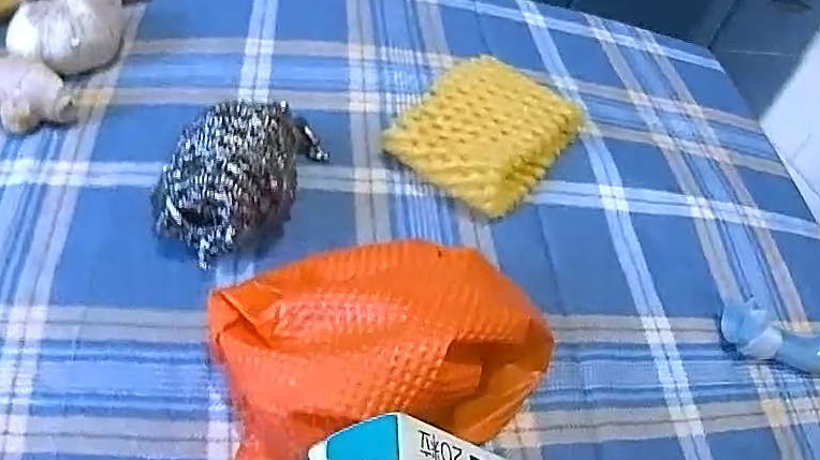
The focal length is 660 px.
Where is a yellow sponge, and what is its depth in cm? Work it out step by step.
Location: (484, 135)
Endpoints: (430, 90), (543, 174)
Apparent size = √((543 − 430)² + (174 − 90)²) = 141 px
Physical size ≈ 5.9 cm
Depth = focal length × physical size / apparent size = 660 × 5.9 / 141 = 27.6 cm
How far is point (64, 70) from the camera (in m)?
0.239
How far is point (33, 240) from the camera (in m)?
0.200
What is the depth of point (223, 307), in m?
0.171
